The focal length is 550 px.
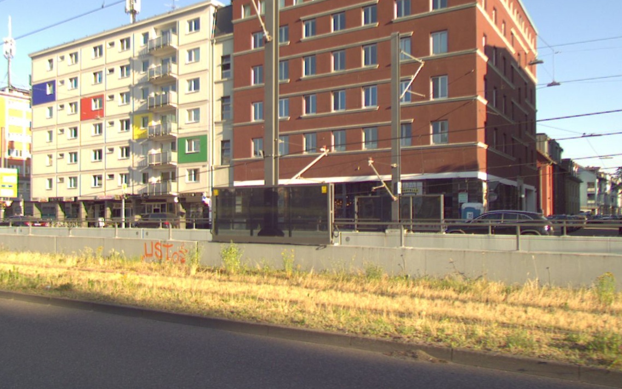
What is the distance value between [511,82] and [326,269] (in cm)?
4496

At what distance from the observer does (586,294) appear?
330 inches

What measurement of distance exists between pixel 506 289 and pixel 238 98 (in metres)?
41.7

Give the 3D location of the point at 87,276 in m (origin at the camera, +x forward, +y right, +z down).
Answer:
(11.00, -4.69, 1.69)

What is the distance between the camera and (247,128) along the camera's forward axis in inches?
1879

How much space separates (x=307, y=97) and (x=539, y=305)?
3859cm

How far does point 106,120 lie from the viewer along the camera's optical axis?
187 feet

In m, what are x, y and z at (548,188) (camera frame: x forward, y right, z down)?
(69.02, 27.98, -0.67)

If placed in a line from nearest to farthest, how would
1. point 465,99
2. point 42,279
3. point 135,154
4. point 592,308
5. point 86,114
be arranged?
point 592,308, point 42,279, point 465,99, point 135,154, point 86,114

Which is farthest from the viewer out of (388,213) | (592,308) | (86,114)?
(86,114)

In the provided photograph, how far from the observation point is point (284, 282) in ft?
33.7

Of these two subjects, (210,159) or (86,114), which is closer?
(210,159)

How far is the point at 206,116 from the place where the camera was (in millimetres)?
50171

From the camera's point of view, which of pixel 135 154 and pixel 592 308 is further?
pixel 135 154

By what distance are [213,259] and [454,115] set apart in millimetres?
30268

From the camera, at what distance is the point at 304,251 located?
11.4 m

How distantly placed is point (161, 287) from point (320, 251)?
331 cm

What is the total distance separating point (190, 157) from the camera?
50974 millimetres

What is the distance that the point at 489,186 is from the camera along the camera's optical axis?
38.7 m

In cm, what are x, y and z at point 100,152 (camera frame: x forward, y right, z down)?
(5752, -2296, -456)

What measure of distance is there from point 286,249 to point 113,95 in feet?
167

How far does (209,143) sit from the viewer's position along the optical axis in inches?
1970

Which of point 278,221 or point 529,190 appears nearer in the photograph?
point 278,221
